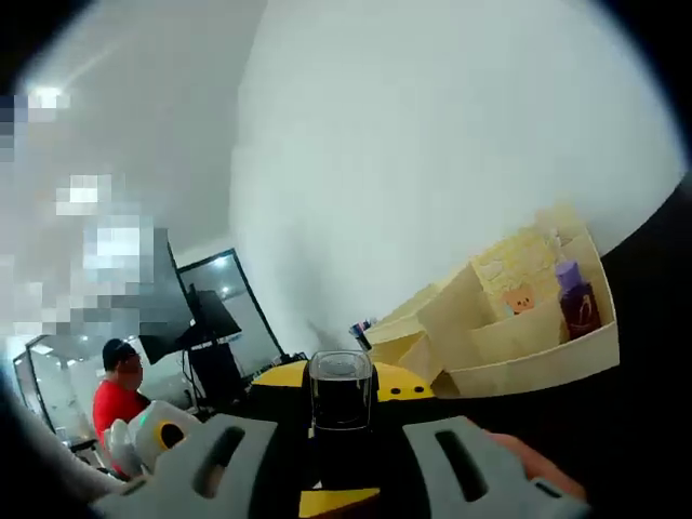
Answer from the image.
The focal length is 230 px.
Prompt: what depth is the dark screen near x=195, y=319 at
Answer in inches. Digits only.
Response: 21.2

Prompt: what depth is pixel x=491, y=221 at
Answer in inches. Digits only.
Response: 15.0

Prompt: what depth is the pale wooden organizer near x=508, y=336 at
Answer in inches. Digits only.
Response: 8.8

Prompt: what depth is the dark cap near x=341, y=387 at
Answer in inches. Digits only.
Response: 3.3

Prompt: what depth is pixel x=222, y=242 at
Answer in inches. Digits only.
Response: 96.6

